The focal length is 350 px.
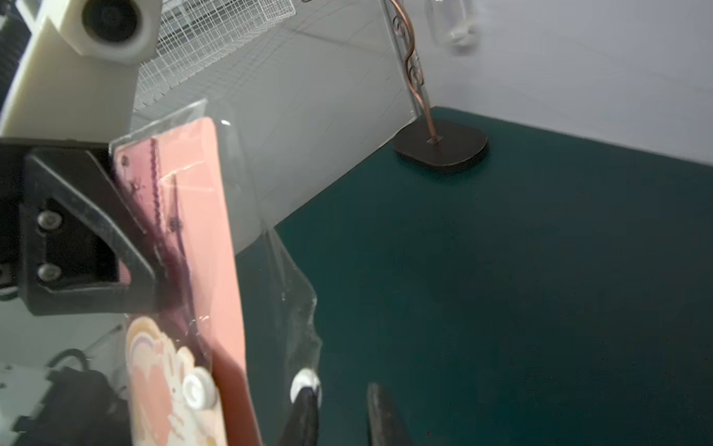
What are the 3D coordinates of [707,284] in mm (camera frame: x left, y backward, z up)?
(-347, -379, -56)

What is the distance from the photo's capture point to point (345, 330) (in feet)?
1.587

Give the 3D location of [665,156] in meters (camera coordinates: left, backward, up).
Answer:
(-0.424, -0.515, 0.087)

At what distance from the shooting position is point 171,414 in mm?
124

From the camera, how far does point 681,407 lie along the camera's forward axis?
1.032 feet

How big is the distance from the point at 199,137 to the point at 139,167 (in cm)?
4.1

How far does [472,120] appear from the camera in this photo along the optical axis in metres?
0.755

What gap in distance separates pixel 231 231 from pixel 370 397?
2.41 inches

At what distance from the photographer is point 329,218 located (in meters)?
0.692

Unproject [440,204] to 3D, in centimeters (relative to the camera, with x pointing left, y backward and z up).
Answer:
(-14.1, -60.8, 3.1)

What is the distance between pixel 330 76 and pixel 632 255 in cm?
59.1

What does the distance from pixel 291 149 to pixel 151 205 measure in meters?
0.649

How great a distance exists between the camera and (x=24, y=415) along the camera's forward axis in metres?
0.324

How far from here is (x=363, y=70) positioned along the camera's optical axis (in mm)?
782

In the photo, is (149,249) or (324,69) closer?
(149,249)

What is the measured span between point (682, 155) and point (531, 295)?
28.4cm

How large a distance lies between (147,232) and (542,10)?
0.595 meters

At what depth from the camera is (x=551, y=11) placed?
50.8 centimetres

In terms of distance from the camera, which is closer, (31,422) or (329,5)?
(31,422)

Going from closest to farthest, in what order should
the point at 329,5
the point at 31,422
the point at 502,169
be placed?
the point at 31,422, the point at 502,169, the point at 329,5

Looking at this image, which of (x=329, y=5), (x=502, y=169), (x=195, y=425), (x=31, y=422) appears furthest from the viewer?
(x=329, y=5)

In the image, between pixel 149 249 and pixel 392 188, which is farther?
pixel 392 188

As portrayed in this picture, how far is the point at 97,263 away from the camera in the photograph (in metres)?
0.152
